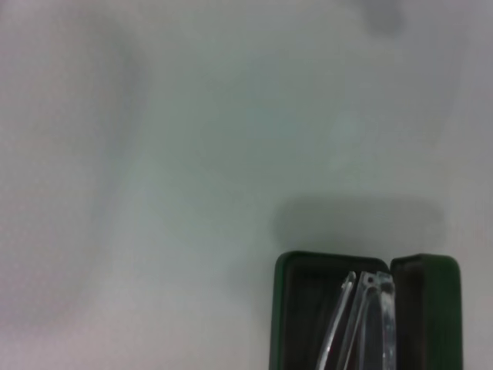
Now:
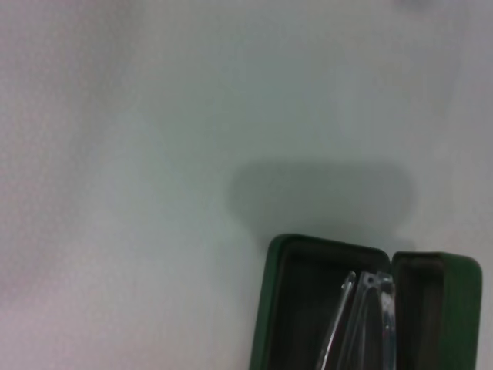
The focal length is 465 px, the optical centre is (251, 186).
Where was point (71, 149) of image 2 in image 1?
[88, 194]
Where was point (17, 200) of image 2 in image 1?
[47, 242]
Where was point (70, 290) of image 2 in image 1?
[98, 315]
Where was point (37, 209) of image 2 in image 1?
[64, 247]
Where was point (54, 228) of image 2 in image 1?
[79, 262]
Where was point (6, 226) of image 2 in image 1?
[39, 264]
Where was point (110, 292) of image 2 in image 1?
[132, 313]
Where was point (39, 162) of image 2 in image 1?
[63, 207]
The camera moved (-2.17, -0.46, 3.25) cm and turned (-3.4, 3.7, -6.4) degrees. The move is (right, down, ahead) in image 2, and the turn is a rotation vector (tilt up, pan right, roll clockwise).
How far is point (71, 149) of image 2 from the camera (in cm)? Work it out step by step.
Match in image 1: (88, 194)
Lens distortion: small
Without the rotation = (88, 194) rotated by (3.4, -3.7, 6.4) degrees = (55, 146)
Disparity in x = 55 - 71 = -16 px
Pixels from centre = 55 - 251 = -196 px
Depth = (focal length × move right - pixels from centre × move ahead) / disparity = (465 × (-2.17) - (-196) × 3.25) / (-16) = (-1009.05 - (-637)) / (-16) = -372.05 / (-16) = 23.3 cm
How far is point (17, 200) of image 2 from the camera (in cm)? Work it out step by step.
Match in image 1: (47, 242)
Lens distortion: small
Without the rotation = (47, 242) rotated by (3.4, -3.7, 6.4) degrees = (7, 190)
Disparity in x = 7 - 17 = -10 px
Pixels from centre = 7 - 251 = -244 px
Depth = (focal length × move right - pixels from centre × move ahead) / disparity = (465 × (-2.17) - (-244) × 3.25) / (-10) = (-1009.05 - (-793)) / (-10) = -216.05 / (-10) = 21.6 cm
